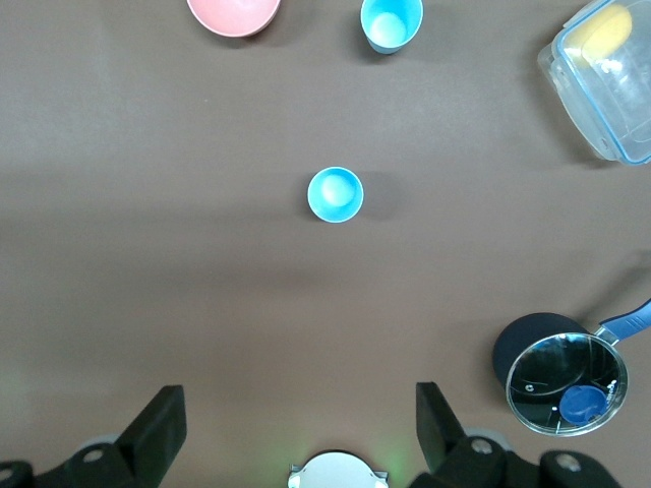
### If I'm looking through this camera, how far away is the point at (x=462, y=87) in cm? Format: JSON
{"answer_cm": 56.8}

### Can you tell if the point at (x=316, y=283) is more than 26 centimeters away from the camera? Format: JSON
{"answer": true}

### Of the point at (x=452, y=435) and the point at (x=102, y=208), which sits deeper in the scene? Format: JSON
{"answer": "point at (x=102, y=208)"}

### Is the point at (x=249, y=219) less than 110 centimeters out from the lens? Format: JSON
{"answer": true}

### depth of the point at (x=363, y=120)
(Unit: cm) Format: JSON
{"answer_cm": 59.1}

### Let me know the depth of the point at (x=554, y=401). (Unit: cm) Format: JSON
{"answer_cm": 59.5}

